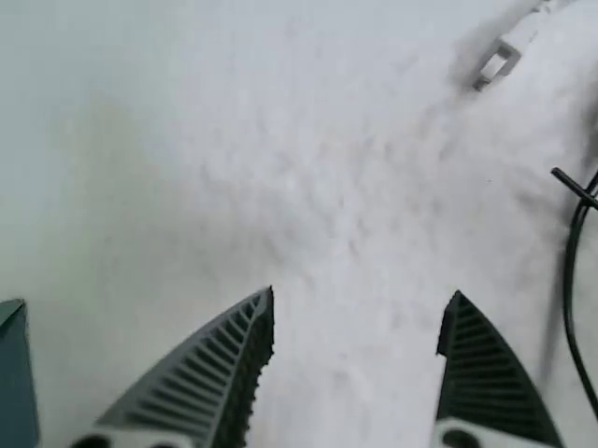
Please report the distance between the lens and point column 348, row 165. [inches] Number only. 8.2
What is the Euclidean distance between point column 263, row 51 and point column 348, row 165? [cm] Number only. 7.8
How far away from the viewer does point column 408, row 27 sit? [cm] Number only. 21.4
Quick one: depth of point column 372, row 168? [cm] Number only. 20.7
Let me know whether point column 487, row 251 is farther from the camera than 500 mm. No
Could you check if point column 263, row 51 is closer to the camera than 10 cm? No
